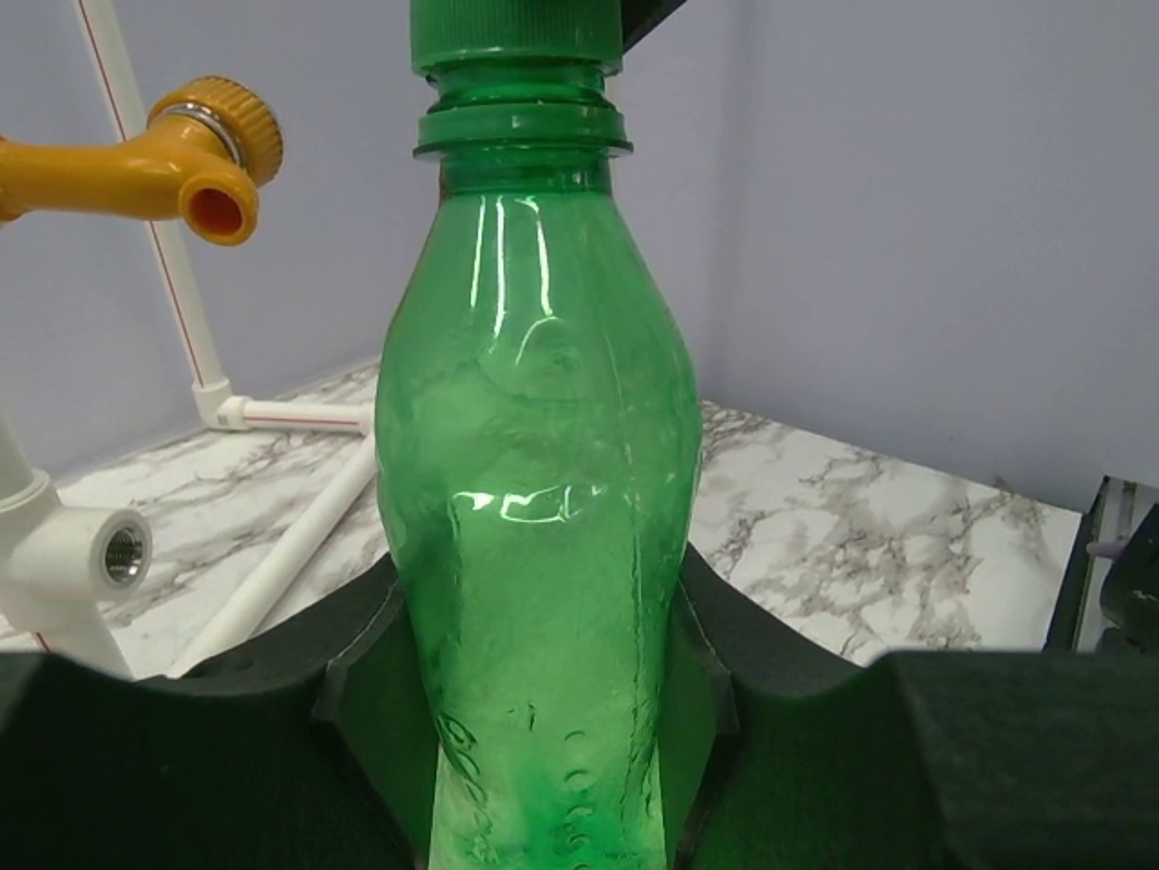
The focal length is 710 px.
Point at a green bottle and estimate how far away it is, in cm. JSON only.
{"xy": [536, 421], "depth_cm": 9.2}
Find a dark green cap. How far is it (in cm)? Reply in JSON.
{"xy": [453, 31], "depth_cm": 8.9}
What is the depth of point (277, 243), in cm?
72.3
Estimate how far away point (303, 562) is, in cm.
49.7
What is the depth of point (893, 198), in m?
0.61
